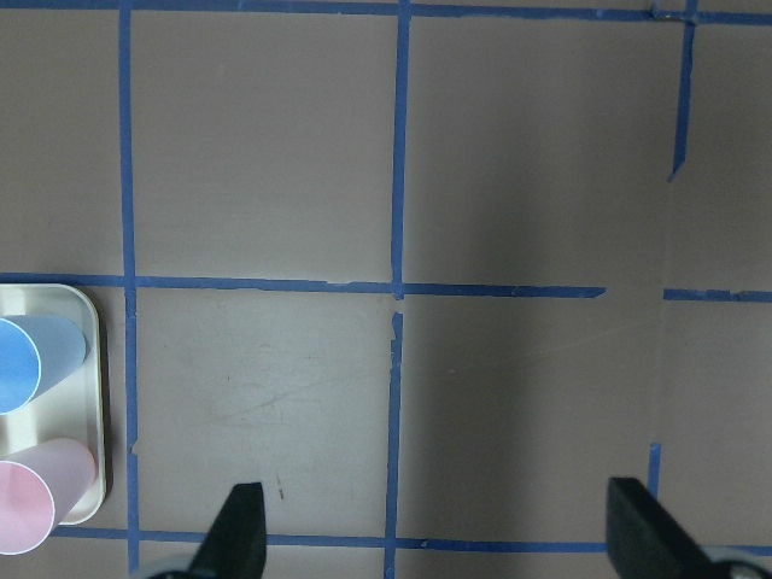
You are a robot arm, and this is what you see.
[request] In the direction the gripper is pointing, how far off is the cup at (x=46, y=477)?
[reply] 26.3 cm
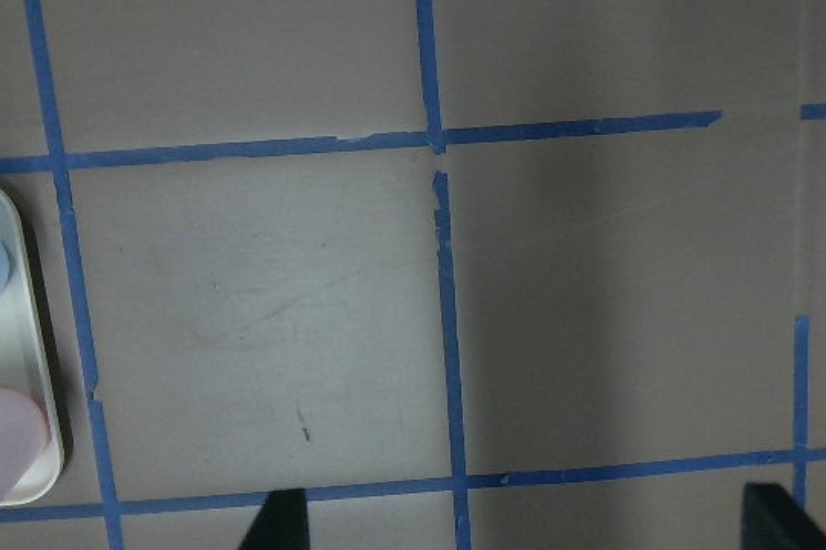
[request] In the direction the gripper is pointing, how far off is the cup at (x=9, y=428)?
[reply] 26.1 cm
